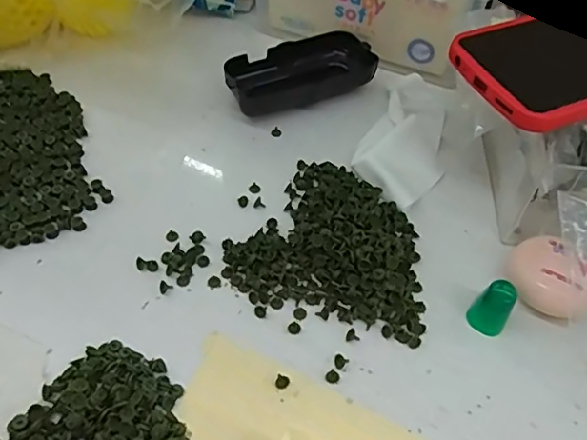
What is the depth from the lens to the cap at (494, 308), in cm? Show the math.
Edges: (506, 280), (478, 331)
True span across the line of sight: about 3.1 cm
Span in pixels = sqrt((506 - 478)^2 + (331 - 280)^2) = 58 px
Focal length: about 540 px
Depth = focal length * true span / span in pixels = 540 * 3.1 / 58 = 28.9 cm
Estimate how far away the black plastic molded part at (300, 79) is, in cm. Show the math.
Edges: (234, 95), (377, 54)
True span across the line of sight: about 11.0 cm
Span in pixels = sqrt((377 - 234)^2 + (95 - 54)^2) = 149 px
Depth = focal length * true span / span in pixels = 540 * 11.0 / 149 = 39.9 cm
